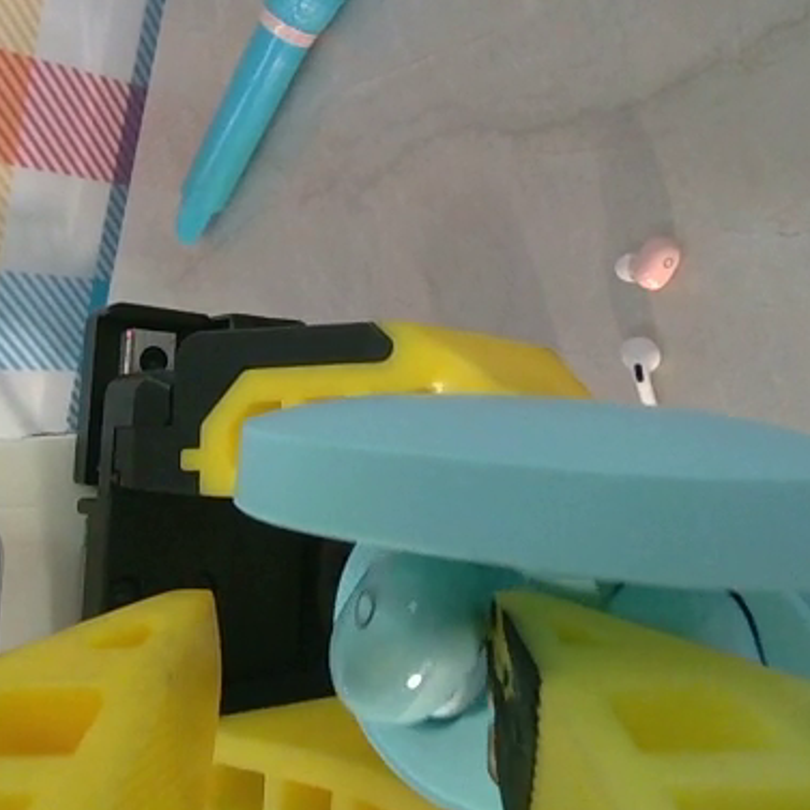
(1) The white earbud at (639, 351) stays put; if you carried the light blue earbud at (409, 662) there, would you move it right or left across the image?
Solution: right
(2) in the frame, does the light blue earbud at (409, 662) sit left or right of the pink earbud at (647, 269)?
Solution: left
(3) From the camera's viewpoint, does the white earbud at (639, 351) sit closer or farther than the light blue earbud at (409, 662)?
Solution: farther
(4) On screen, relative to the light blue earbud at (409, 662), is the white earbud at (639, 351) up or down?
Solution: up
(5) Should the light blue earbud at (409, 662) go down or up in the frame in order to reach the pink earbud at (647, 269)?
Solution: up
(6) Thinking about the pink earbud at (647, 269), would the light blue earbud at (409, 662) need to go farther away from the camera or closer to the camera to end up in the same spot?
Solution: farther
